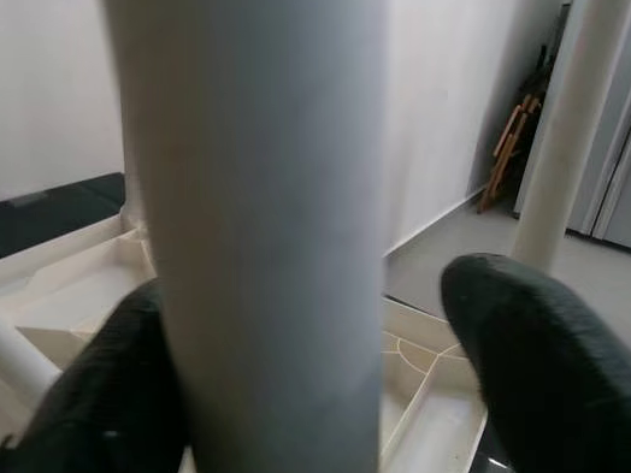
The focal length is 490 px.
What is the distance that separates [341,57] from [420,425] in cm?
34.7

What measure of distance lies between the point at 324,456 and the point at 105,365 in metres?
0.033

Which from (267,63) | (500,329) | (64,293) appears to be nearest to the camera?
(267,63)

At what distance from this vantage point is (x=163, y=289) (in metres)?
0.067

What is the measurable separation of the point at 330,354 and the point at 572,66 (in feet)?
1.136

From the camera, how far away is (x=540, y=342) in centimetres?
7.1

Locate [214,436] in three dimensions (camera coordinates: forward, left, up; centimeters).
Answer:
(7.0, 1.4, -2.8)

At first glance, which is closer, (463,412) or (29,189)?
(463,412)

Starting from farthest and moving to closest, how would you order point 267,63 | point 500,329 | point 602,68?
point 602,68
point 500,329
point 267,63

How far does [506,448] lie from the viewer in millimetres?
78

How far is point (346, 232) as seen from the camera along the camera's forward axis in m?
0.060

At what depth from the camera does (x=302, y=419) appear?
0.218 ft

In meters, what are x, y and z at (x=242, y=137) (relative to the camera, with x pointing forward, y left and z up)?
(0.054, 0.008, 0.011)

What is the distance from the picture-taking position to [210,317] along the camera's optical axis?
0.201ft

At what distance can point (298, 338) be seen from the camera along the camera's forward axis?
62 mm

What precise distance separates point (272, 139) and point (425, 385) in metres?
0.351

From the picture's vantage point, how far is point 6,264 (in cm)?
42.2

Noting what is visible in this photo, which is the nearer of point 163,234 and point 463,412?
point 163,234

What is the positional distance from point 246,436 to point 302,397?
0.010m

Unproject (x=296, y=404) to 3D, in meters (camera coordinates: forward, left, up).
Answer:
(0.065, 0.002, -0.022)

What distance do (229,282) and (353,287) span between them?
0.052 ft

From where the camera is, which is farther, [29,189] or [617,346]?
[29,189]

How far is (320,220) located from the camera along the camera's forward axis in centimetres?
5.8
